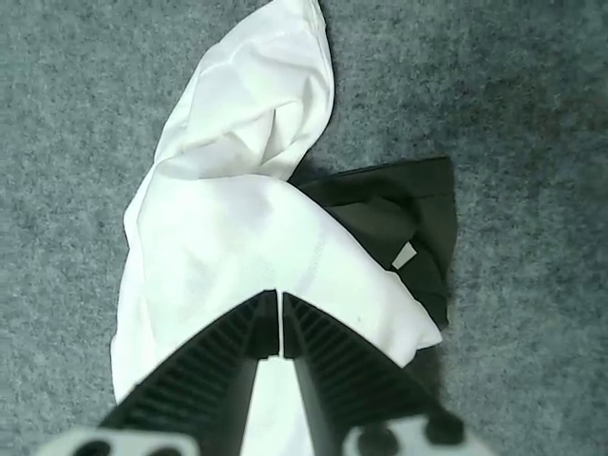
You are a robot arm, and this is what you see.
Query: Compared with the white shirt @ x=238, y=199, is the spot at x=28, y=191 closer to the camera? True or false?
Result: false
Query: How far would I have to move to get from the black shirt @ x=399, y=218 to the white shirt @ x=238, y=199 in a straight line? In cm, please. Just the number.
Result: 7.9
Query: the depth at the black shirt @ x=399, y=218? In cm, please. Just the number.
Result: 21.1
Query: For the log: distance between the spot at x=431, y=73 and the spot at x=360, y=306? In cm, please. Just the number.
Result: 12.6
